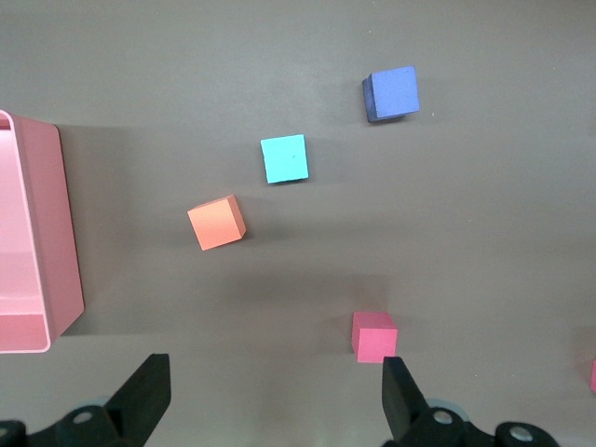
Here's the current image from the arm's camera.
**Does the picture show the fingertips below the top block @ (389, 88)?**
yes

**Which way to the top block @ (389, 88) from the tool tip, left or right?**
right

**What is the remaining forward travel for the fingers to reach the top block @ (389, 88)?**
13.1 inches

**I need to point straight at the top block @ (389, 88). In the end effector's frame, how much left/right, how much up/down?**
5.0 inches to the right / 8.6 inches up

